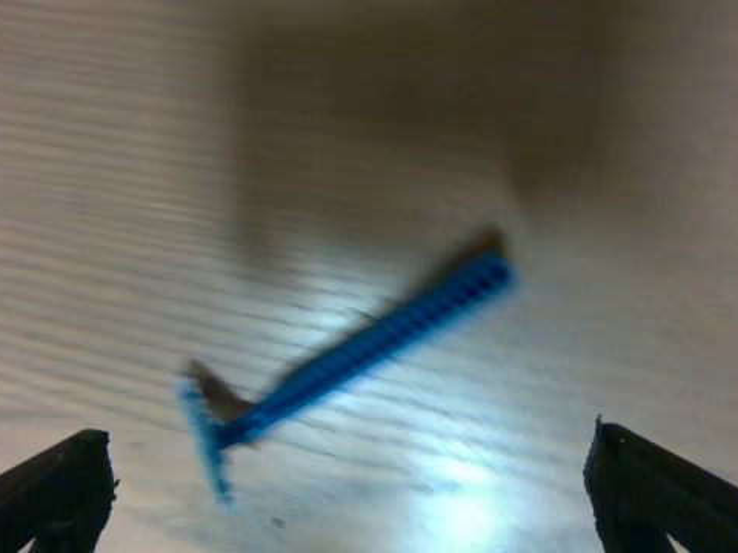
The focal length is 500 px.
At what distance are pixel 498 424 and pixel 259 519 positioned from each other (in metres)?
0.092

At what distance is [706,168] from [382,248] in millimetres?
89

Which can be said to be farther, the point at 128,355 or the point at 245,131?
the point at 128,355

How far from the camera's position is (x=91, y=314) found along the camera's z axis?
0.534ft

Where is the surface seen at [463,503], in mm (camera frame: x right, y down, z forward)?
(31, 75, 167)

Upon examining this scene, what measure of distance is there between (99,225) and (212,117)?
0.171 ft

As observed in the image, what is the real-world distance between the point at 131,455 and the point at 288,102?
0.443 feet

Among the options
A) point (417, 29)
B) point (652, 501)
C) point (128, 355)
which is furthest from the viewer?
point (128, 355)

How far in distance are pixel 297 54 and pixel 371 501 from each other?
0.144m

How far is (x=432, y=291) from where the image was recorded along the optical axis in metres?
0.151

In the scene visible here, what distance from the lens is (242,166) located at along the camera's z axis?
147mm

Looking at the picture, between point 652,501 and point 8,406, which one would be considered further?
point 8,406

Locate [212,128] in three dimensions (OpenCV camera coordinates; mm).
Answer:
(-46, -44, 145)

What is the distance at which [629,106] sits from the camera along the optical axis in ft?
0.442

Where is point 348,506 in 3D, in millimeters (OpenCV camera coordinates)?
(-7, 79, 171)

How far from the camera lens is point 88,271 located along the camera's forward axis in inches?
6.28

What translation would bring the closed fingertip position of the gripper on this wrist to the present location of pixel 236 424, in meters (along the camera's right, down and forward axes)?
(-0.039, 0.016, 0.072)

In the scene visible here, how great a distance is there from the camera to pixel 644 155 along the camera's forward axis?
0.137 metres

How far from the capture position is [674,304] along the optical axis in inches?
5.73

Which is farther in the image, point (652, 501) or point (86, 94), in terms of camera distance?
point (86, 94)

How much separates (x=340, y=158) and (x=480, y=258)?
0.050m

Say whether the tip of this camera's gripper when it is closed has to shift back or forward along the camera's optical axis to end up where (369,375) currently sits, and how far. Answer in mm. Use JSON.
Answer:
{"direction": "forward", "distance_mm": 64}

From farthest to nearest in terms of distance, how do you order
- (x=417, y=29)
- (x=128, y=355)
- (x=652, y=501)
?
(x=128, y=355) > (x=417, y=29) > (x=652, y=501)

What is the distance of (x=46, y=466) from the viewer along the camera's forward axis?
7.6 cm

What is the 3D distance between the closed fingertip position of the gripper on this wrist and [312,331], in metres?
0.065

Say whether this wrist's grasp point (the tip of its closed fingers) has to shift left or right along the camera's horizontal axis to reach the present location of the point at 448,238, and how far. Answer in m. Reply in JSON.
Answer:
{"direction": "right", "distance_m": 0.029}

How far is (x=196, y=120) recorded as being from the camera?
0.477ft
